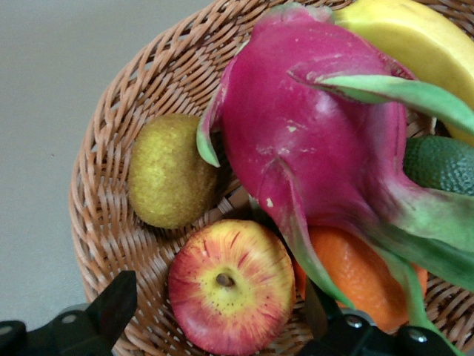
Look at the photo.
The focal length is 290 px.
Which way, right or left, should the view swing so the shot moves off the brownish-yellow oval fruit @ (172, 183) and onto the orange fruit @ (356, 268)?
right
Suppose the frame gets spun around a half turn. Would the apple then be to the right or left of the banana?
right
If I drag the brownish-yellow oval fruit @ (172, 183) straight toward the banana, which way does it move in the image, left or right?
right
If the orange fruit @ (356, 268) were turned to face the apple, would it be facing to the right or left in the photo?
left
